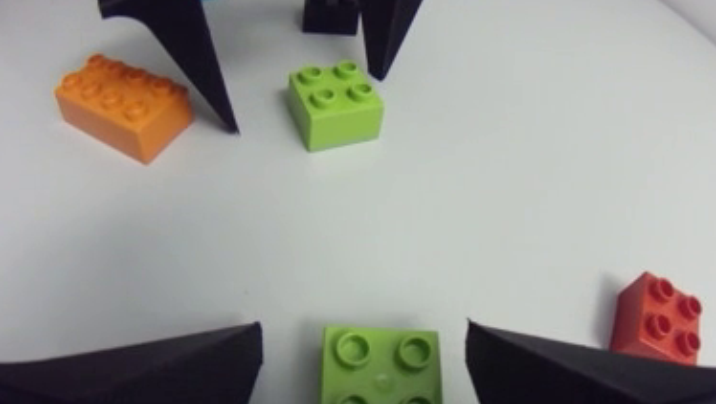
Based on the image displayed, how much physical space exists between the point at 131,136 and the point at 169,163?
2.0 centimetres

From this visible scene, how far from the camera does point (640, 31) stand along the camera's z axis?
0.348 m

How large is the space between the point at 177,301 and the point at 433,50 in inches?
7.59

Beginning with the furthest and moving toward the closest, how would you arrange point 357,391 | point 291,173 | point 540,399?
point 291,173
point 357,391
point 540,399

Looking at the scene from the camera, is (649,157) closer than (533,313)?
No

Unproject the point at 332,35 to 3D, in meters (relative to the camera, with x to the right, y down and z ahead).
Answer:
(-0.015, -0.096, 0.239)

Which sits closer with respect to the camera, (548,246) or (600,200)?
(548,246)

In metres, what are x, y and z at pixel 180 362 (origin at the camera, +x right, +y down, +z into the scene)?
(-0.033, 0.030, 0.073)

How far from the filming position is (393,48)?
185 mm

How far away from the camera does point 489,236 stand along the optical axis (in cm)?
16.1

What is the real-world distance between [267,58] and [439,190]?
116mm

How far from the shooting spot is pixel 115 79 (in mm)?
167

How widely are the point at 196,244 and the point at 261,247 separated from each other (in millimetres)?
23

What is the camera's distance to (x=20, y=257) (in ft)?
0.422

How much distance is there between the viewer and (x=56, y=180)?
15.3 cm

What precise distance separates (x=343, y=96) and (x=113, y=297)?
0.115 meters

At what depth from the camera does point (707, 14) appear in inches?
16.54

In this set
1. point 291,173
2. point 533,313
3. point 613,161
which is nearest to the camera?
point 533,313

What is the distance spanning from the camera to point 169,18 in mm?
121

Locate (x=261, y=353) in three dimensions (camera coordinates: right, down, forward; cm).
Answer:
(-2.8, 4.3, 11.9)

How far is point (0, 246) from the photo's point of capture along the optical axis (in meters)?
0.130

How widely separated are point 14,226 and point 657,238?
0.286 metres

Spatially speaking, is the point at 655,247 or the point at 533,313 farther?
the point at 655,247
